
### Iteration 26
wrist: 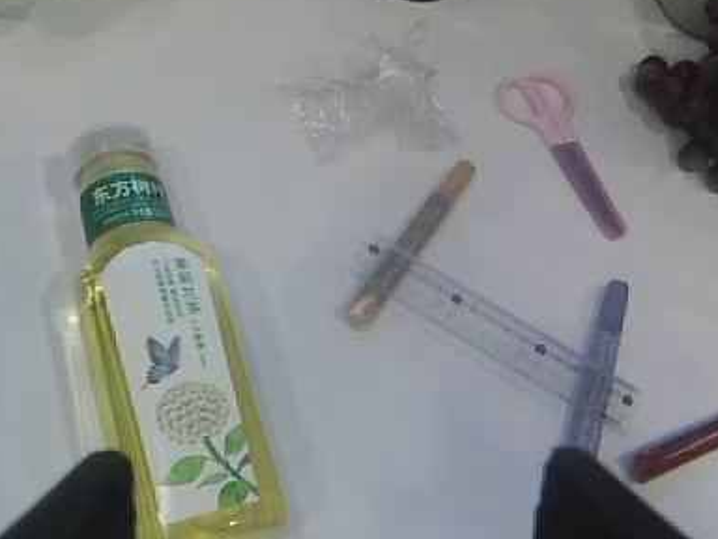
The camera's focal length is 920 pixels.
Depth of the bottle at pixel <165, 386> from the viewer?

about 35.8 cm


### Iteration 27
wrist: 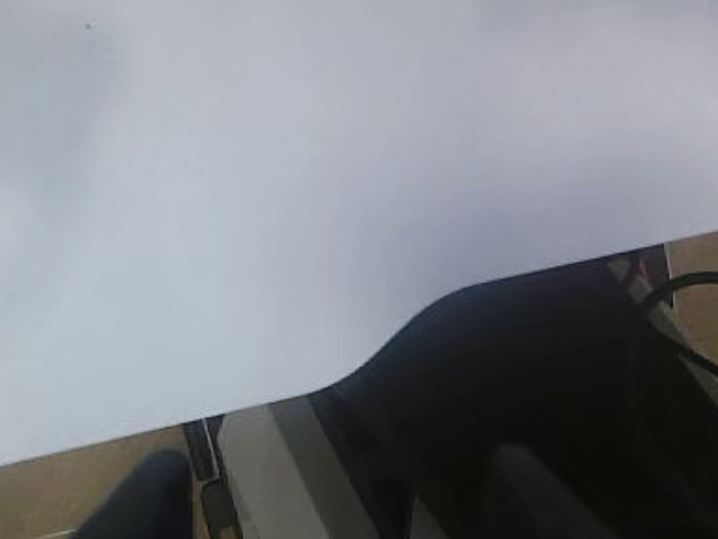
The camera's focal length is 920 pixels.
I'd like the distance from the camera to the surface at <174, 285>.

about 29.2 cm

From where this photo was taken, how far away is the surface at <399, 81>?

about 29.4 cm


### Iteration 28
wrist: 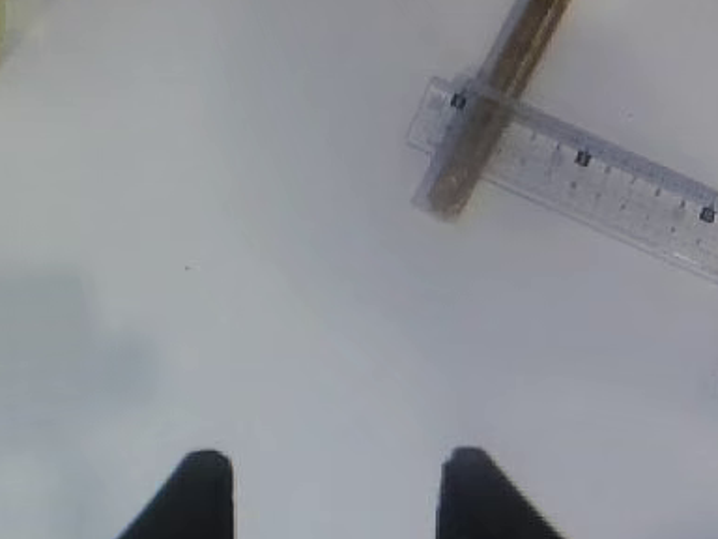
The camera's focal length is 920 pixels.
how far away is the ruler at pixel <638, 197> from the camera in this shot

about 35.1 cm

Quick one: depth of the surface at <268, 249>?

about 32.9 cm

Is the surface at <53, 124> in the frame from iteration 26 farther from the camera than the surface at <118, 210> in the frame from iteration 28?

yes

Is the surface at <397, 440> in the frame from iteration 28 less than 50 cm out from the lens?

yes

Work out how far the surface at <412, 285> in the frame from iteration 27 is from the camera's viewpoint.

about 30.9 cm

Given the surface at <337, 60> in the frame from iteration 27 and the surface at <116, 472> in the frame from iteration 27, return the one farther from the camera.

the surface at <116, 472> in the frame from iteration 27

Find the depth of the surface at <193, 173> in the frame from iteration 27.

about 28.6 cm

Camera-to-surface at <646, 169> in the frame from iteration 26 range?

about 58.1 cm

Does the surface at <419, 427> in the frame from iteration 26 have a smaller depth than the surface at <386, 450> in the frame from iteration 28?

no

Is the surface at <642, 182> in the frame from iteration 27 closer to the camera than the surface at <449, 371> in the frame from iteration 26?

yes

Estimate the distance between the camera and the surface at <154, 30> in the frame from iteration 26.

about 53.0 cm

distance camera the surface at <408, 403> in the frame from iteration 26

about 45.2 cm

